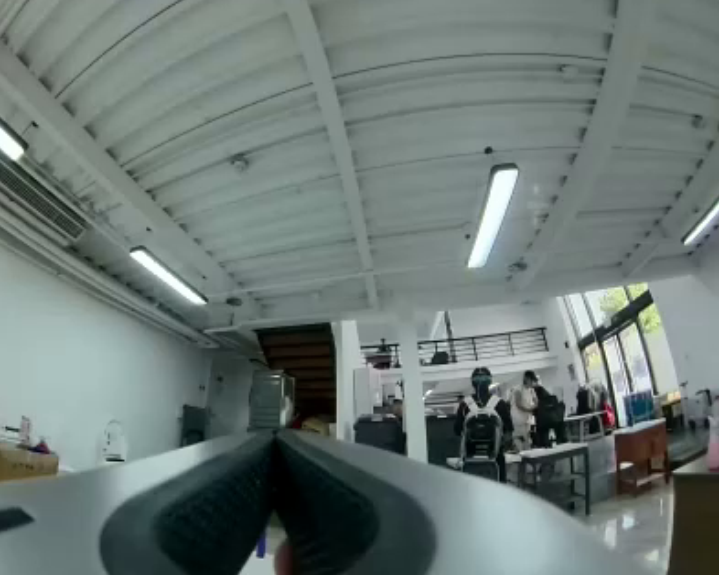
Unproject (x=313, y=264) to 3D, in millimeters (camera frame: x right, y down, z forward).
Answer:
(-517, -267, 3168)

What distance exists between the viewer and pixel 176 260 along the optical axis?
271.3cm

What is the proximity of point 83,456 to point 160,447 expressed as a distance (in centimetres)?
142.8

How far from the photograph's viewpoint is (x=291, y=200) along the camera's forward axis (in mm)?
2261

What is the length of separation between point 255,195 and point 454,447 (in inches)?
139.98

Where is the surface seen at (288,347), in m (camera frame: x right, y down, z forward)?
(-1.202, 1.039, 4.601)

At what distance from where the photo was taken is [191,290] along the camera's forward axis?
2.69m

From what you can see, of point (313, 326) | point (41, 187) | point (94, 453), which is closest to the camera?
point (41, 187)

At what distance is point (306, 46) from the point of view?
3.739ft

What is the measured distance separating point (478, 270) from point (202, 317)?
4184 mm

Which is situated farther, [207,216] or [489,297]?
[489,297]

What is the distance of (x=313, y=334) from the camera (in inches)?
172.42

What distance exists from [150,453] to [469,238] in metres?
5.17

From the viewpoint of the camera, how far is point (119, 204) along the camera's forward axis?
72.01 inches

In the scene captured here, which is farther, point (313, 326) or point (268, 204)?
point (313, 326)

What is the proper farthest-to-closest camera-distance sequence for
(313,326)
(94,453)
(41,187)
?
(313,326) > (94,453) > (41,187)

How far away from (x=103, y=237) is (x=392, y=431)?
4.18 metres

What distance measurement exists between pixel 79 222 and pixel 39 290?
104.7cm

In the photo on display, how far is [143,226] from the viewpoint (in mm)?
2128

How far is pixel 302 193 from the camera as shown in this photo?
221.0cm

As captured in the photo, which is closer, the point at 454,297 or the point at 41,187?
the point at 41,187

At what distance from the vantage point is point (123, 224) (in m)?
2.04

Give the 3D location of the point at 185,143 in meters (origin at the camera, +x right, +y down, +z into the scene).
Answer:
(-1.162, -1.053, 1.565)
